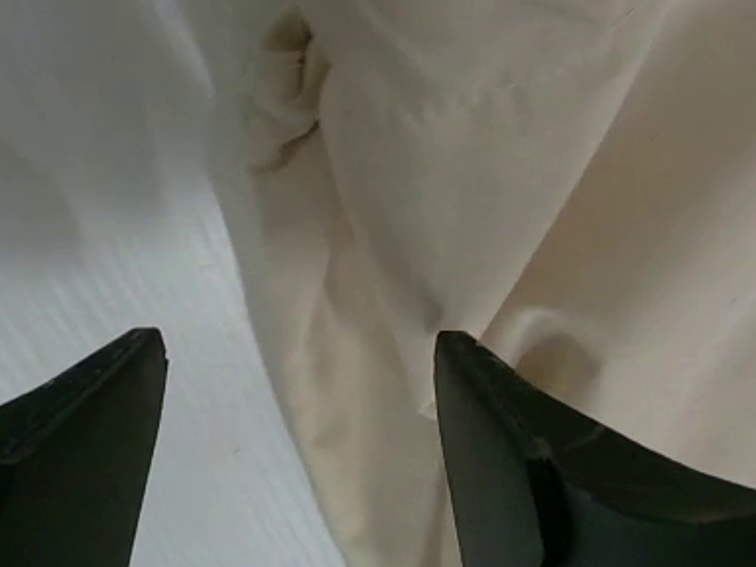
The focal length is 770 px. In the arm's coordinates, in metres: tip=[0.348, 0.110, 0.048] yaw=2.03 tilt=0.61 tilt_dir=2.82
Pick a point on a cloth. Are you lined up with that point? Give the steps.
Cloth: at (607, 103)
Going straight down, the gripper lands at: (238, 260)
Offset right in the image: about 0.073 m
Offset up in the image: about 0.037 m
Image right, in the arm's axes = (cos(yaw), sin(yaw)) = (cos(2.03), sin(2.03)) = (-0.443, 0.896)
Image up, in the arm's axes = (-sin(yaw), cos(yaw)) = (-0.896, -0.443)
Move = offset right * image right + offset up * image up = 0.073 * (-0.443, 0.896) + 0.037 * (-0.896, -0.443) = (-0.065, 0.049) m
Goal = tip + move = (0.348, 0.110) + (-0.065, 0.049) = (0.283, 0.159) m
Distance to move = sqrt((-0.065)^2 + 0.049^2) = 0.081 m
Lined up (within 0.02 m)? 0.081 >= 0.02, so no
